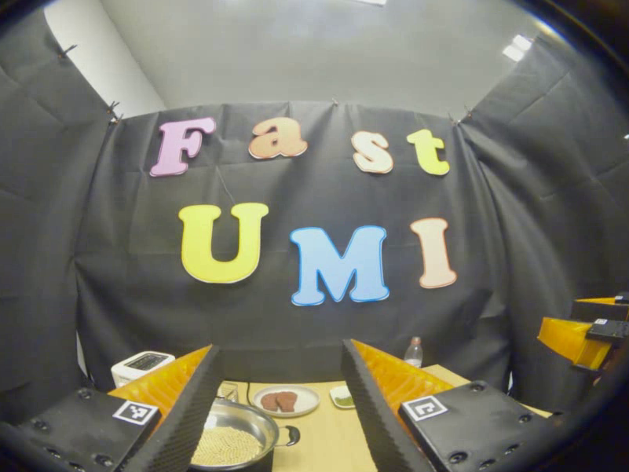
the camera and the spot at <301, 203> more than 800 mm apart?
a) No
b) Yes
b
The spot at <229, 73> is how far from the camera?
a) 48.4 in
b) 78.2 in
b
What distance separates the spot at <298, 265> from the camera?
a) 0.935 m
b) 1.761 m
a
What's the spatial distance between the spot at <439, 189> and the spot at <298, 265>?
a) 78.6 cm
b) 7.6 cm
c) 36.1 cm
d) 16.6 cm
a
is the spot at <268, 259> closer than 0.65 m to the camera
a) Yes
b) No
b
